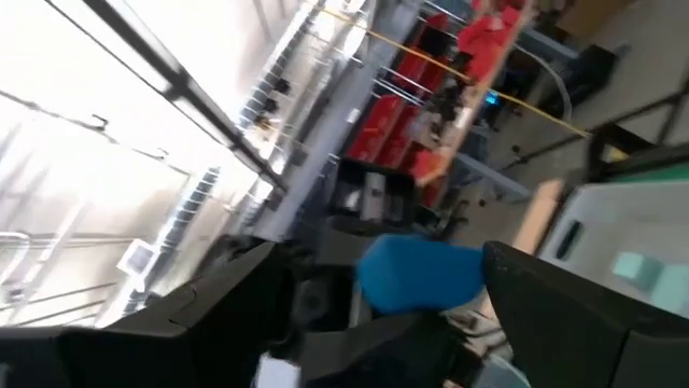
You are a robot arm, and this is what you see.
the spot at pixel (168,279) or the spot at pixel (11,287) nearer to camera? the spot at pixel (11,287)
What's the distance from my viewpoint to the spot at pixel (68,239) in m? approx. 2.74 m
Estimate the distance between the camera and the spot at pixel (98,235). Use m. approx. 3.10 m
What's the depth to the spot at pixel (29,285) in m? approx. 2.60 m
